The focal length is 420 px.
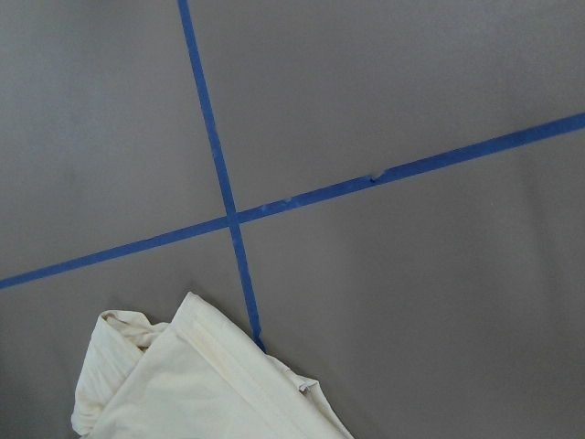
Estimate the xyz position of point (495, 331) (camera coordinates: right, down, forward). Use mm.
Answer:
(141, 79, 295)

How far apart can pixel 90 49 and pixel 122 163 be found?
0.127m

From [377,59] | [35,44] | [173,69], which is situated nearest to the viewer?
[377,59]

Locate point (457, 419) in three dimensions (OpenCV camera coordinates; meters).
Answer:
(0.118, 0.145, 0.304)

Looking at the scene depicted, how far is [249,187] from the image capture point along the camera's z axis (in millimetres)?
365

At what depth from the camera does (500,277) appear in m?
0.294

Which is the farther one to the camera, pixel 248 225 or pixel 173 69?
pixel 173 69

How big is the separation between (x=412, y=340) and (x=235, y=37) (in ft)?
0.958

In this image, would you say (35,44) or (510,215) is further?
(35,44)

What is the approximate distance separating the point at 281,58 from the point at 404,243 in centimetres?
18.3

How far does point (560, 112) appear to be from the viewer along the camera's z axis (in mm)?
280

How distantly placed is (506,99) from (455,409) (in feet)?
0.730

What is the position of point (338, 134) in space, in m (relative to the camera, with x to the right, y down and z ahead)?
(0.036, -0.066, 0.335)

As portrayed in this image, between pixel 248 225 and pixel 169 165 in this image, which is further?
pixel 169 165

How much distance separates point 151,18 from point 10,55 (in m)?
0.202

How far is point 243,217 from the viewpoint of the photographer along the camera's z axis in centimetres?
36.8

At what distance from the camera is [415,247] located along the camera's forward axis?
0.314m

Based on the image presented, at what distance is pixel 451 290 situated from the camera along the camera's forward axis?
1.001ft

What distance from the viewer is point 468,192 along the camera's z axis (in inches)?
11.82

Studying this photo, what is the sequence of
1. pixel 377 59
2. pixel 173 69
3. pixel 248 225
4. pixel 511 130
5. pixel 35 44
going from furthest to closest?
pixel 35 44 → pixel 173 69 → pixel 248 225 → pixel 377 59 → pixel 511 130

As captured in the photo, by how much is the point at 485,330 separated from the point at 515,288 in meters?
0.036

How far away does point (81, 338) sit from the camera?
0.443 m

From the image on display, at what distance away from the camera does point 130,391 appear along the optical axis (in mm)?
402
